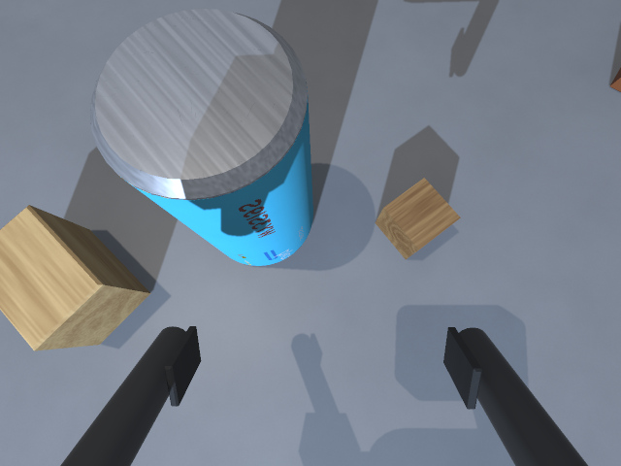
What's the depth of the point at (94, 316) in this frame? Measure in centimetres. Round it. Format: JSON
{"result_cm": 17}
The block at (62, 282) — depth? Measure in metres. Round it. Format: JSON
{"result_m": 0.16}
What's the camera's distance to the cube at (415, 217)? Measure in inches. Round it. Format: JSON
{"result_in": 7}
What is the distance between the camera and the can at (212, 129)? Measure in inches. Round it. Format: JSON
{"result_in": 4}
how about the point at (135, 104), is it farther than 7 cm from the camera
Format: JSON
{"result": true}
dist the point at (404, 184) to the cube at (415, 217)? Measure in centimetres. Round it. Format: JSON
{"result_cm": 4}
